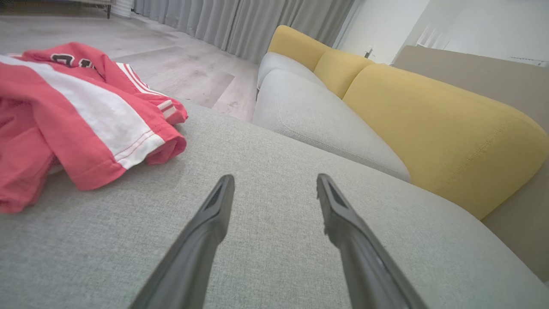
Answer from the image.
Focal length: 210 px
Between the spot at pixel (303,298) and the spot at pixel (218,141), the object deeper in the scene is the spot at pixel (218,141).
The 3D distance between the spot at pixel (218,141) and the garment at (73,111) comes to 6.5 in.
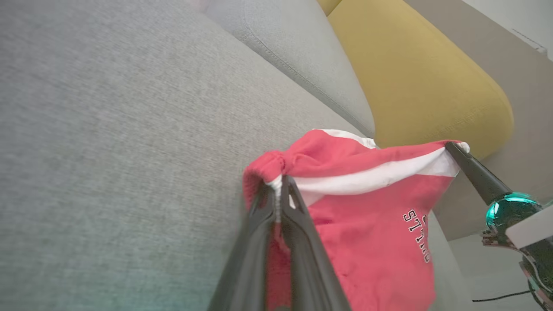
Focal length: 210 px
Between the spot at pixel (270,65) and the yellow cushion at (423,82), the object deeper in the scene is the yellow cushion at (423,82).
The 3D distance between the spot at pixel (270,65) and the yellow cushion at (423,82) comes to 25.7 in.
